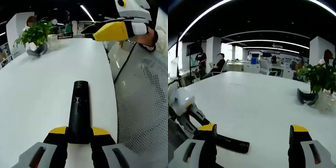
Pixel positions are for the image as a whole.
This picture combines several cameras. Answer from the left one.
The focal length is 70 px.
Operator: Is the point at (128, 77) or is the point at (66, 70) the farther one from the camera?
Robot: The point at (66, 70)
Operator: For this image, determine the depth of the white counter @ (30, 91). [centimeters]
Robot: 18.9 centimetres
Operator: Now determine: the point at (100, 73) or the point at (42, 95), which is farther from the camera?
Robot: The point at (100, 73)
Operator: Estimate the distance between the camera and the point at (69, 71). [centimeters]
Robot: 26.2 centimetres
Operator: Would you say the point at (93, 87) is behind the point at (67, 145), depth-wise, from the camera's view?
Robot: Yes
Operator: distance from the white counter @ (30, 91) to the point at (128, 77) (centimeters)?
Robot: 29.7 centimetres
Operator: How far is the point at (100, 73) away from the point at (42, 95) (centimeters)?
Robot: 20.3 centimetres
